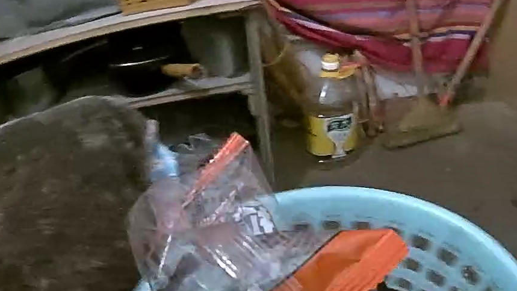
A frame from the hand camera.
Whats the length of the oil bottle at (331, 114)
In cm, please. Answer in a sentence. I make the oil bottle at (331, 114) about 31.4 cm.
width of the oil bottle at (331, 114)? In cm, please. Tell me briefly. Something like 15.0 cm.
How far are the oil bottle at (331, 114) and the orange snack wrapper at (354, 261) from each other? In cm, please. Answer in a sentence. They're about 98.9 cm apart.
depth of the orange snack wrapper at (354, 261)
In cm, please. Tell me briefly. Roughly 9.5 cm.
